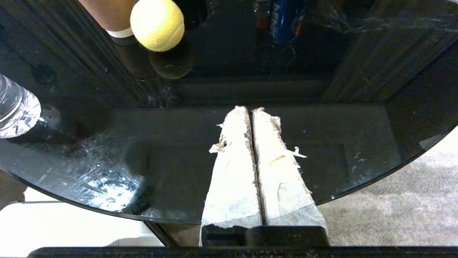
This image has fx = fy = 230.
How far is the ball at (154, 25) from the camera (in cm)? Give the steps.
Actual size ~ 6.4 cm
Edges: (131, 25), (184, 25)
Size in the image = 184 - 131 = 53 px
Depth = focal length * actual size / size in the image = 230 * 6.4 / 53 = 27.8 cm
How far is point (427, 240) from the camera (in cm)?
57.9
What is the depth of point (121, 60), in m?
0.311
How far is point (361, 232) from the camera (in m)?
0.597
